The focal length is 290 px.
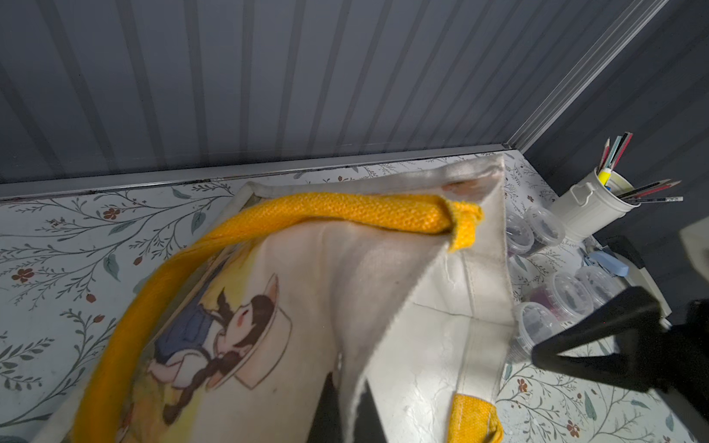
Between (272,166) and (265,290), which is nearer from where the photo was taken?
(265,290)

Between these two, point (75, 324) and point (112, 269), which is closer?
point (75, 324)

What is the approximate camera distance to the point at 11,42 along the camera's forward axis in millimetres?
249

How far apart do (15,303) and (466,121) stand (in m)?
0.73

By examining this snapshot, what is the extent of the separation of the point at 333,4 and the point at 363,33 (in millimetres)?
57

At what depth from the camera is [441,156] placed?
0.64m

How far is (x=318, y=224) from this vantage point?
5.12 inches

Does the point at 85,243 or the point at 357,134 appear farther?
the point at 357,134

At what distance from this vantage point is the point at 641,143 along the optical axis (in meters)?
0.59

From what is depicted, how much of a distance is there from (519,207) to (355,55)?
45.0 cm

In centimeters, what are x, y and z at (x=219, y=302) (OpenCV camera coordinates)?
(-6.2, 3.5, 13.0)

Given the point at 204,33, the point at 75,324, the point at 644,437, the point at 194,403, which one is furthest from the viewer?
the point at 644,437

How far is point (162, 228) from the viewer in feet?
1.15

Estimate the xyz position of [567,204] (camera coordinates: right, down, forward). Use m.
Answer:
(0.418, -0.032, 0.589)

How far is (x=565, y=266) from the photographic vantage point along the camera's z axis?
1.866 feet

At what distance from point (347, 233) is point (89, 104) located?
0.37 metres

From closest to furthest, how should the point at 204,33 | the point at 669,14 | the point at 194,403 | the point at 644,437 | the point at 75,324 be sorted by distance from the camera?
the point at 194,403, the point at 75,324, the point at 204,33, the point at 644,437, the point at 669,14

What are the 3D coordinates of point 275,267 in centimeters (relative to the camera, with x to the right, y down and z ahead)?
(-3.5, 1.9, 12.8)

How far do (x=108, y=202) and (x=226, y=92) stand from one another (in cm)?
19.2

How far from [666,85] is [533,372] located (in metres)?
0.55

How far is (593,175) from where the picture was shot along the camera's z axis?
562mm

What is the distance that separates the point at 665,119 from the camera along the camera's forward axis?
562 millimetres

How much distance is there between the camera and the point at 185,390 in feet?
0.39
